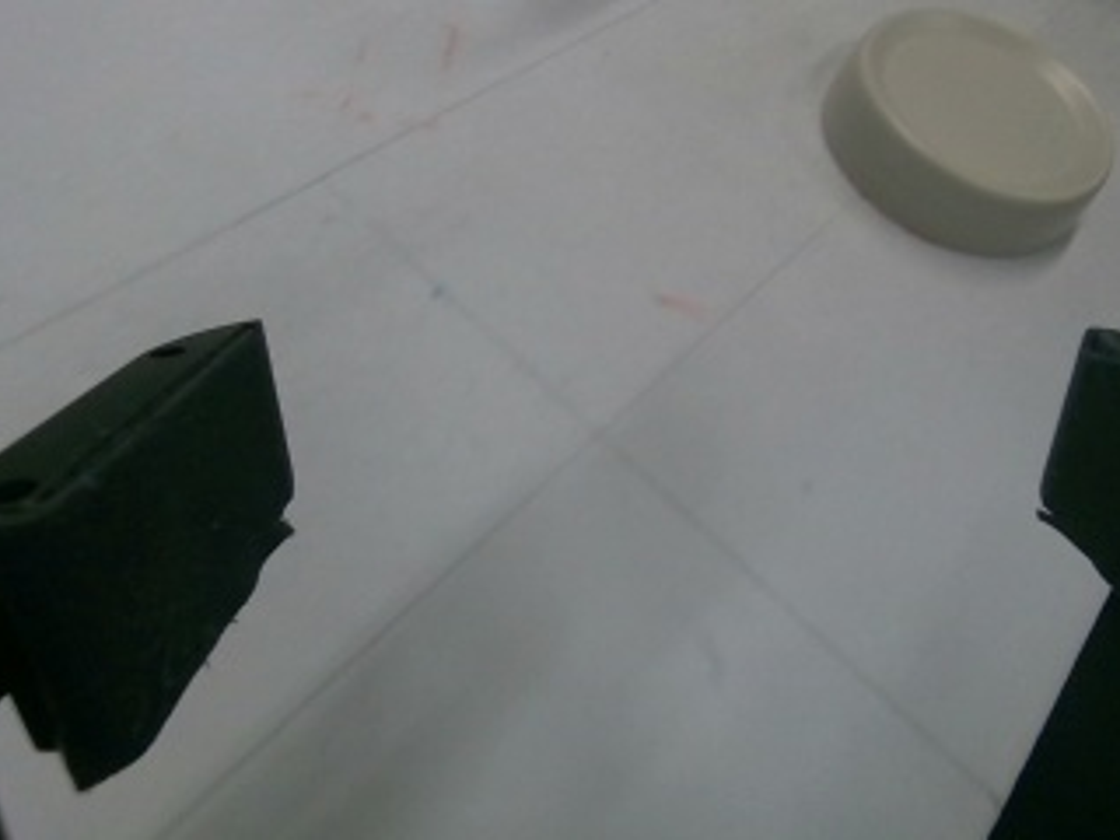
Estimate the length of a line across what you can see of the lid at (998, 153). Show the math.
Real size ~ 8.0 cm
Endpoints: (851, 56), (1084, 211)
Size in the image = sqrt((1084 - 851)**2 + (211 - 56)**2) = 280 px
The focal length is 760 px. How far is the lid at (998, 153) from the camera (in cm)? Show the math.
Distance = focal length * real size / size in the image = 760 * 8.0 / 280 = 21.7 cm
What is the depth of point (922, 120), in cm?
21.1
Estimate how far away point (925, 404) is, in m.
0.188
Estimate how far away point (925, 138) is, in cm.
20.7
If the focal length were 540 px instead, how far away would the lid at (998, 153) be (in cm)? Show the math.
Distance = focal length * real size / size in the image = 540 * 8.0 / 280 = 15.4 cm
